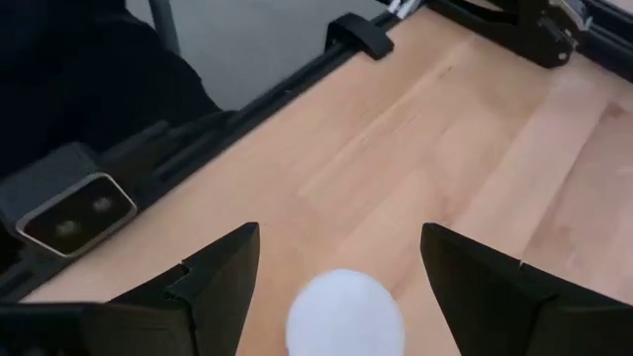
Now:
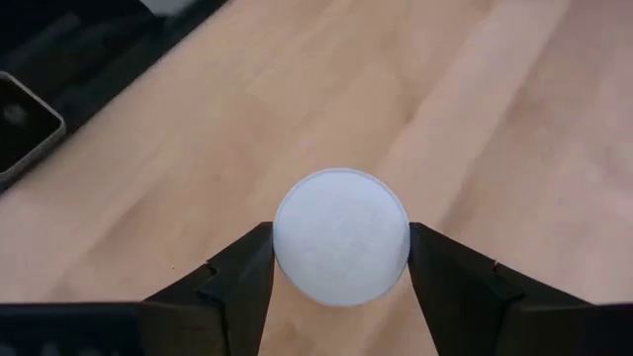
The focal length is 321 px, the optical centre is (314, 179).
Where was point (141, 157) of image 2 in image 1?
[197, 246]
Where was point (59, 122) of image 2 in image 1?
[133, 207]
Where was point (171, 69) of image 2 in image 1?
[232, 162]
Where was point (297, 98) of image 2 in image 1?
[342, 202]
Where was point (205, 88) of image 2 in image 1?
[260, 184]
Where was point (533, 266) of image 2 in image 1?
out of view
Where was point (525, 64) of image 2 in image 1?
[550, 190]
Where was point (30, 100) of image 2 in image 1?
[117, 192]
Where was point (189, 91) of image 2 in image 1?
[246, 185]
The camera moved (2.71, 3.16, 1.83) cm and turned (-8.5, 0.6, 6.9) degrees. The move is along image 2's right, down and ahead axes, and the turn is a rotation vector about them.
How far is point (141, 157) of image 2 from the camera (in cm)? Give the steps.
Same point in image 1: (197, 246)
Lens distortion: small
With the camera's turn undone = (197, 246) rotated by (8.5, -0.6, -6.9) degrees = (202, 211)
Disparity in x = 202 − 141 = 61 px
Pixels from centre = 202 − 314 = -112 px
Depth = (focal length × move right − pixels from centre × move ahead) ÷ disparity = (321 × 2.71 − (-112) × 1.83) ÷ 61 = (869.91 − (-204.96)) ÷ 61 = 1074.87 ÷ 61 = 17.6 cm
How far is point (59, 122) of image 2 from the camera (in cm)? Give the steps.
Same point in image 1: (133, 207)
Lens distortion: small
With the camera's turn undone = (133, 207) rotated by (8.5, -0.6, -6.9) degrees = (132, 181)
Disparity in x = 132 − 59 = 73 px
Pixels from centre = 132 − 314 = -182 px
Depth = (focal length × move right − pixels from centre × move ahead) ÷ disparity = (321 × 2.71 − (-182) × 1.83) ÷ 73 = (869.91 − (-333.06)) ÷ 73 = 1202.97 ÷ 73 = 16.5 cm
